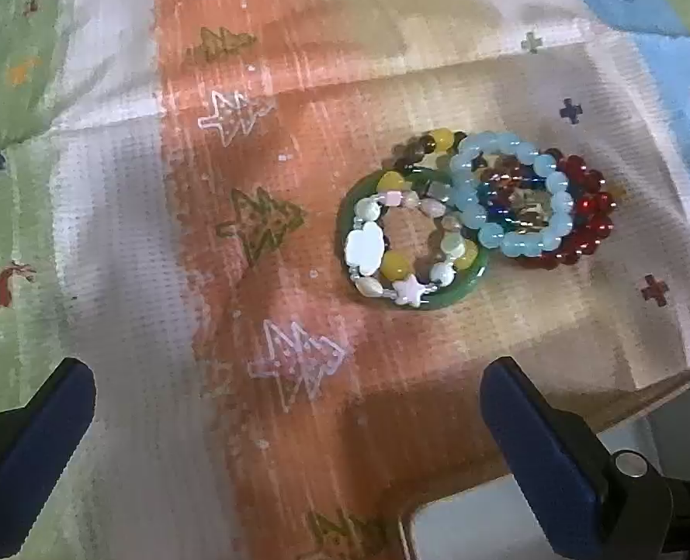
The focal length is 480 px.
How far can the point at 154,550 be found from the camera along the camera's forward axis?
164mm

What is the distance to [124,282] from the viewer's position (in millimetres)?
204

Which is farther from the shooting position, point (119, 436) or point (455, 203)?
point (455, 203)

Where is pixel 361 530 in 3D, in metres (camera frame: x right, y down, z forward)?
(0.009, 0.104, 0.178)

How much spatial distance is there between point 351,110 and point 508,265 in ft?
0.376

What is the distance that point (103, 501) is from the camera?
16.9 centimetres

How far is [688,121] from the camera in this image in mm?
255

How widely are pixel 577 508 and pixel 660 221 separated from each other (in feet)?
0.730

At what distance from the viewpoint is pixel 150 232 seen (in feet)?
0.698

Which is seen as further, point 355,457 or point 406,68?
point 406,68

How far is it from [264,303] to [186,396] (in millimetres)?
53

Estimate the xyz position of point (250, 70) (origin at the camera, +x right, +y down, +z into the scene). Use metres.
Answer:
(-0.052, -0.118, 0.249)

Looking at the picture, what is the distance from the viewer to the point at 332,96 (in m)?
0.245

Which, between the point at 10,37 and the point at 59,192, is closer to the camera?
the point at 59,192

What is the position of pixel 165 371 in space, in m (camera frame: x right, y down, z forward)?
(-0.075, 0.041, 0.192)

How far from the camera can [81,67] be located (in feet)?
0.804

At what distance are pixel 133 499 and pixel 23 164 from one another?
189 mm

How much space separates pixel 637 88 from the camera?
0.843 feet

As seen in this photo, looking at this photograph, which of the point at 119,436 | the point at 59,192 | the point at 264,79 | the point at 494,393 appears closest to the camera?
the point at 494,393

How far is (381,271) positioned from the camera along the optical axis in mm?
215

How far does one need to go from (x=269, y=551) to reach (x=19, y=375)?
5.52 inches

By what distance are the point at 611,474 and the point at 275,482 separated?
0.140m

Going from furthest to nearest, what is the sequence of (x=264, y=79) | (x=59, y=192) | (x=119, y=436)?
1. (x=264, y=79)
2. (x=59, y=192)
3. (x=119, y=436)
